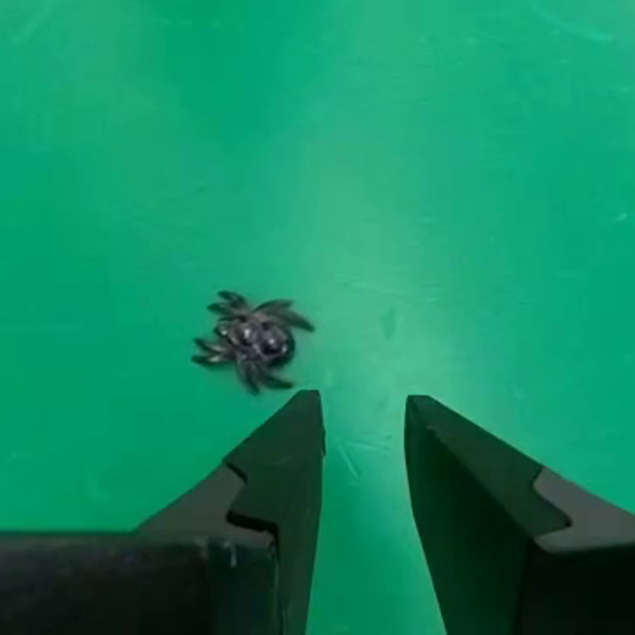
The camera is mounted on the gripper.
Can you tell me the distance from the gripper's fingers to the black spider trinket? Report lengths in cm. Reply in plain English.
Answer: roughly 6.2 cm
